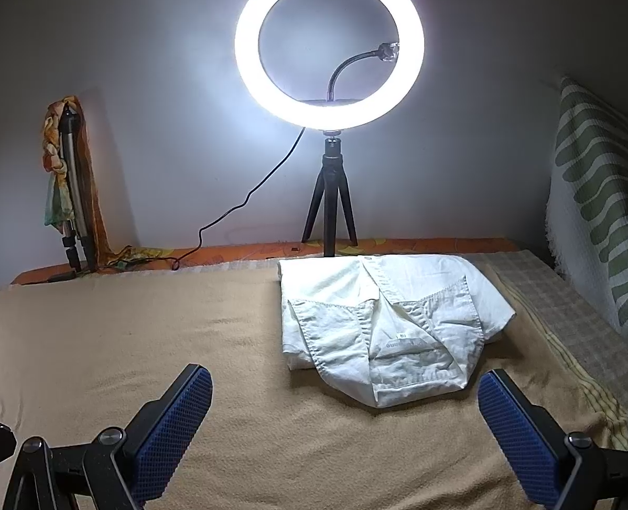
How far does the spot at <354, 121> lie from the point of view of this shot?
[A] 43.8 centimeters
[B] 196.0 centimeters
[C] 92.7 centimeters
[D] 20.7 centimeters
A
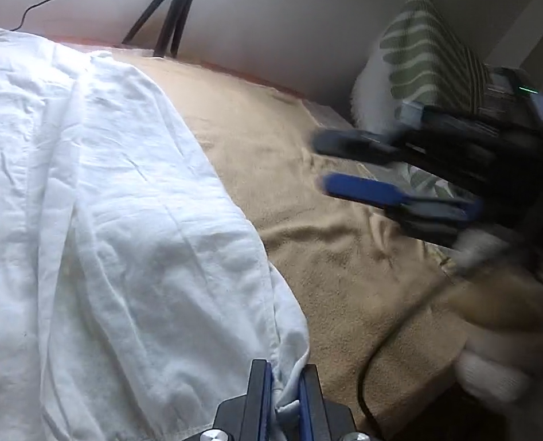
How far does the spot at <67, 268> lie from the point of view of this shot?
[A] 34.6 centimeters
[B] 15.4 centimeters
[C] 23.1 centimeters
B
